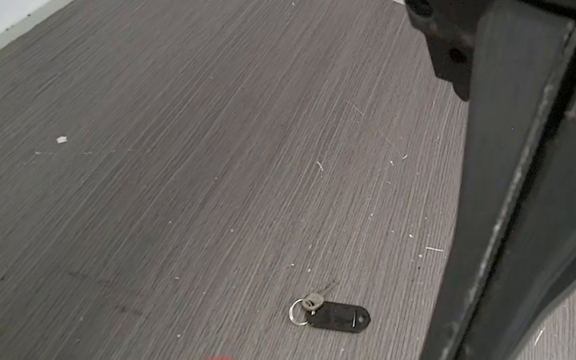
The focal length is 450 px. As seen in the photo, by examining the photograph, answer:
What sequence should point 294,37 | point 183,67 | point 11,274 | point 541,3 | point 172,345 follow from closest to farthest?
1. point 541,3
2. point 172,345
3. point 11,274
4. point 183,67
5. point 294,37

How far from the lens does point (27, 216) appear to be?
429 mm

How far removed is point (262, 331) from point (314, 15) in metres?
0.41

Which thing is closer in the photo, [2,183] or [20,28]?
[2,183]

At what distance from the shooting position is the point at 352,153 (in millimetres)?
476

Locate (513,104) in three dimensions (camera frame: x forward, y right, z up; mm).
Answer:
(80, 43, 14)

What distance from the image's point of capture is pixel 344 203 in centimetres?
43.5

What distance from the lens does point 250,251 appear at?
40.4 centimetres

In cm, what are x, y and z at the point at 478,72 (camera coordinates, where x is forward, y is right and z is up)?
(8.5, 3.7, 2.1)

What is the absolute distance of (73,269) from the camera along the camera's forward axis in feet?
1.30

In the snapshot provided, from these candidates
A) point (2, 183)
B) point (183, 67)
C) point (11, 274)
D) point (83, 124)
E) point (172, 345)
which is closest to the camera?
point (172, 345)

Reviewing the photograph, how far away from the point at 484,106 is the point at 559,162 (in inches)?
0.72

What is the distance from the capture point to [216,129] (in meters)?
0.49

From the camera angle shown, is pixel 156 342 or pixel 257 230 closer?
pixel 156 342

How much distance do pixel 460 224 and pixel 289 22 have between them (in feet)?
1.85

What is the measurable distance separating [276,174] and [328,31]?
236 mm

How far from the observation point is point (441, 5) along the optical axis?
0.10m

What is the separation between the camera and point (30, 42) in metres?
0.56

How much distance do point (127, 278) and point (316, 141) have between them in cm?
20.1

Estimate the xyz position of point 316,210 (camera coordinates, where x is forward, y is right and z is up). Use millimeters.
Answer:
(430, 29, -25)

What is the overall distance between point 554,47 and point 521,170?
0.02m

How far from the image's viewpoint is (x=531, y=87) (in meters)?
0.08

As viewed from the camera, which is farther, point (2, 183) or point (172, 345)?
point (2, 183)
